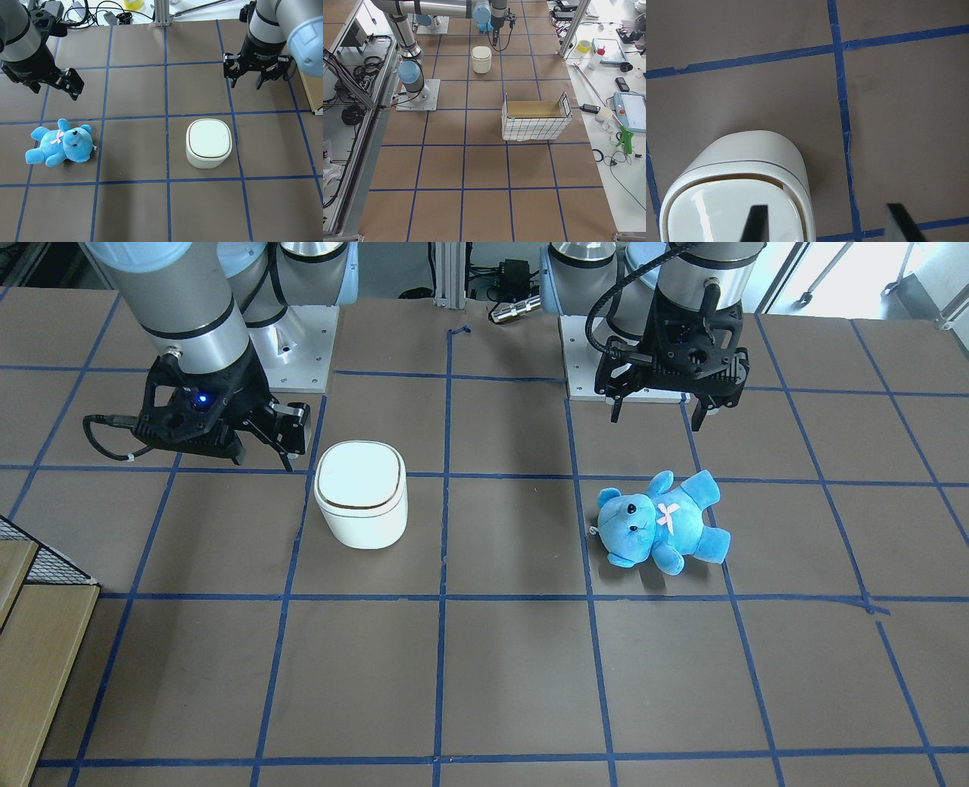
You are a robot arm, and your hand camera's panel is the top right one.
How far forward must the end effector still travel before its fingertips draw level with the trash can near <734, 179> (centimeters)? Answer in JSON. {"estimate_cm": 12.1}
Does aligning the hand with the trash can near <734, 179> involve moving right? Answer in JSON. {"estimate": false}
